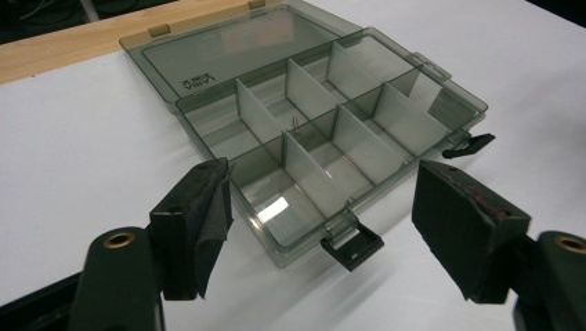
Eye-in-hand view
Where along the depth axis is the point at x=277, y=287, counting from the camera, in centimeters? 18.2 centimeters
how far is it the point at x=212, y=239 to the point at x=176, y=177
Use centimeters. 15.0 centimeters
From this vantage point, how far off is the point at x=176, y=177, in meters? 0.220 meters
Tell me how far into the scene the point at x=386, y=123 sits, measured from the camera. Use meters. 0.255 meters
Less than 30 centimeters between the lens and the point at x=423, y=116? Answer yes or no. yes
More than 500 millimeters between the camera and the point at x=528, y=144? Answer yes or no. no
